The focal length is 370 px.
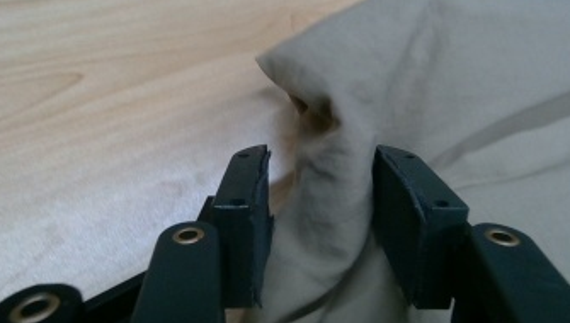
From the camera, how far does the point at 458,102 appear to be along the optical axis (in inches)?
6.55

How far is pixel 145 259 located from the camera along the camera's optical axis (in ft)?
0.406

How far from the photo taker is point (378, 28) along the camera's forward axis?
0.163 meters

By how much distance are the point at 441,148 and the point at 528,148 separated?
0.154 feet

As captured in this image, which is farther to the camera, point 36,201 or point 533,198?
point 533,198

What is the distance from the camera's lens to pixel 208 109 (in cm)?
15.5

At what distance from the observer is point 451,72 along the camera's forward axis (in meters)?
0.169

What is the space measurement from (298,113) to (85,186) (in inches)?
3.44

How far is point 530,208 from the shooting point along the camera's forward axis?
16.2 cm

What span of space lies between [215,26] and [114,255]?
0.371 ft

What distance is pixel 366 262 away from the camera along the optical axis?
110 millimetres

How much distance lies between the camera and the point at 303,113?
0.156m

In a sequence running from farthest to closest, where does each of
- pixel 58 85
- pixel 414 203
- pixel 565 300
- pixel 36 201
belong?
pixel 58 85 > pixel 36 201 > pixel 414 203 > pixel 565 300

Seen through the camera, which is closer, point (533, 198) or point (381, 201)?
point (381, 201)

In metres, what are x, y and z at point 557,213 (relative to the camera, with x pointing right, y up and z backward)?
(0.121, -0.023, -0.163)

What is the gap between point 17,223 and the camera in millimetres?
122

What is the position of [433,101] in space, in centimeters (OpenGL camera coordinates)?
(6.6, 2.7, -16.4)

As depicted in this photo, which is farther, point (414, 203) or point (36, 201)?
point (36, 201)

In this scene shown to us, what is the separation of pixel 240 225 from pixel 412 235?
0.037 metres

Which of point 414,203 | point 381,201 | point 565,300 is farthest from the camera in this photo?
point 381,201

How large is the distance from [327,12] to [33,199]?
0.521 ft

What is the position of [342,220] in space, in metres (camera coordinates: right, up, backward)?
(0.016, -0.016, -0.102)

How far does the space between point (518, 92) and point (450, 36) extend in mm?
42
